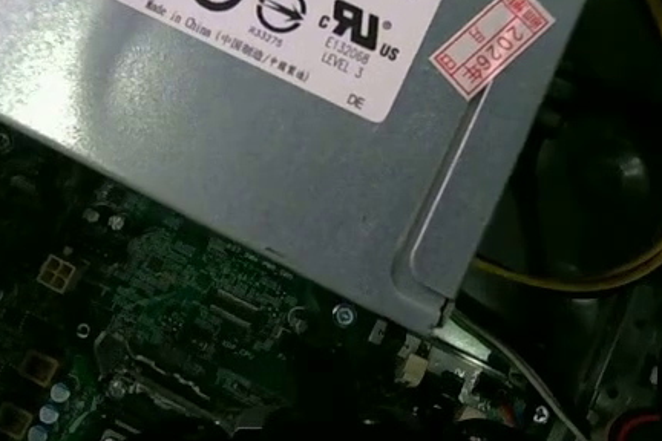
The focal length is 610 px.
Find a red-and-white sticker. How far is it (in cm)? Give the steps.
Location: (514, 20)
Edge pixels: (449, 79), (537, 0)
Span in the image = √((537 - 449)² + (79 - 0)²) = 118 px
Real span ≈ 1.5 cm
Depth = focal length × real span / span in the image = 610 × 1.5 / 118 = 7.8 cm
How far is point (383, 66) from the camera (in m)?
0.073
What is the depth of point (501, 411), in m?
0.202
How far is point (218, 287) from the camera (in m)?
0.208
